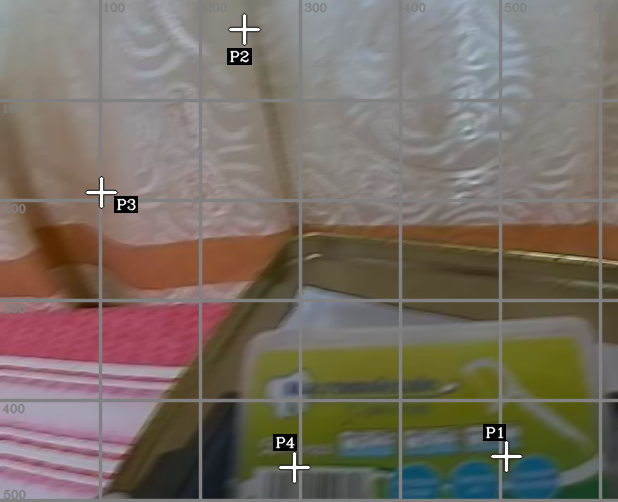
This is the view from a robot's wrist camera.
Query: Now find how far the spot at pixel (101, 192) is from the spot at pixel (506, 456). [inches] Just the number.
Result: 9.4
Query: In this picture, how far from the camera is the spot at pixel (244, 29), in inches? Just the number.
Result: 8.3
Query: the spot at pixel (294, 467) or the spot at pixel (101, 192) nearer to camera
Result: spot at pixel (294, 467)
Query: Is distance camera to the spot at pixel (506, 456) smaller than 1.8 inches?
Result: No.
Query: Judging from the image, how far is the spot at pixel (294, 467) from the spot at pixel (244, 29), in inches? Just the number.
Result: 7.1
